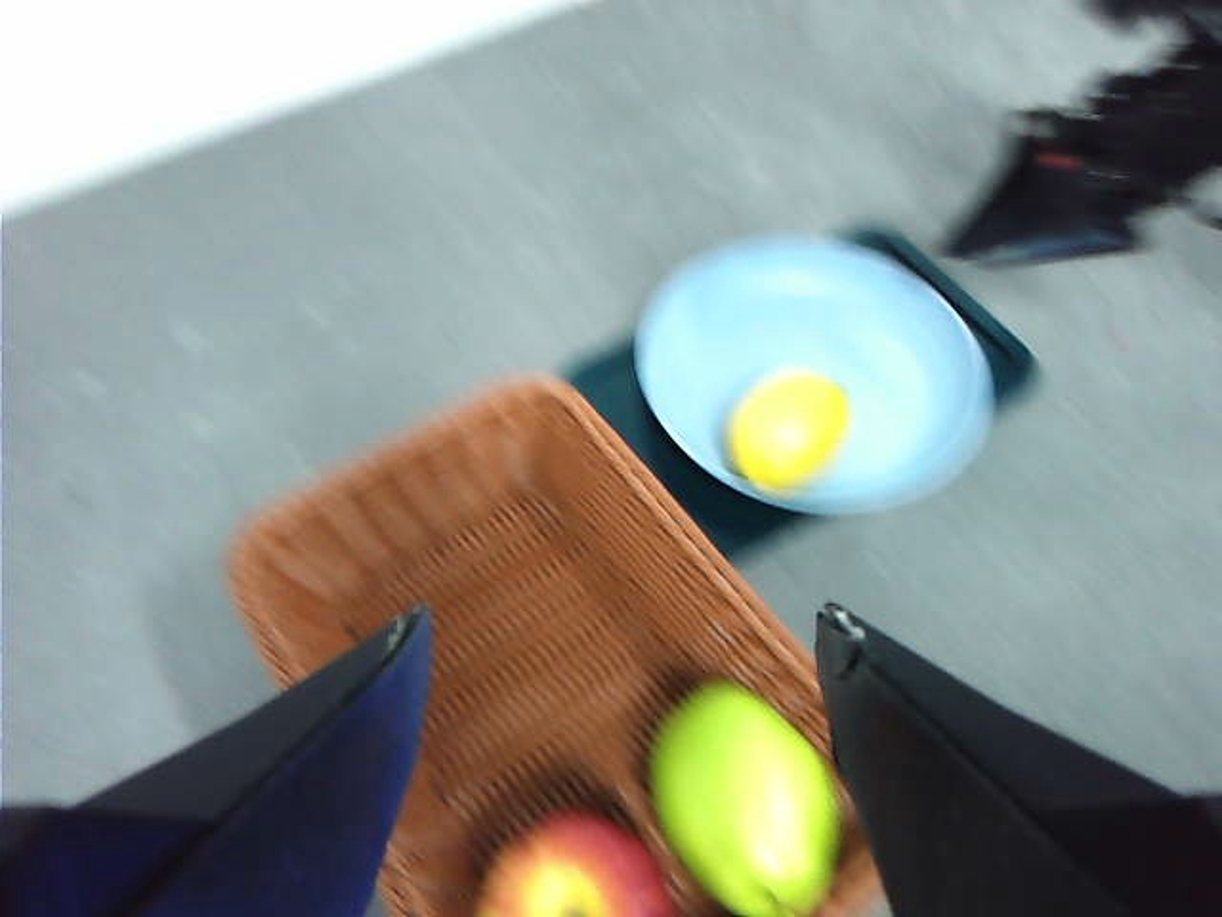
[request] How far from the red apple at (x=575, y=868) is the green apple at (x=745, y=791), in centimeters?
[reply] 7.0
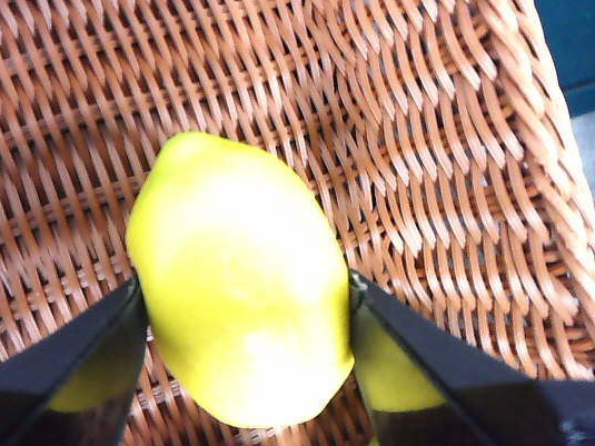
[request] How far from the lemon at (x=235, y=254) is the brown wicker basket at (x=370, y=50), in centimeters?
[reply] 8.6
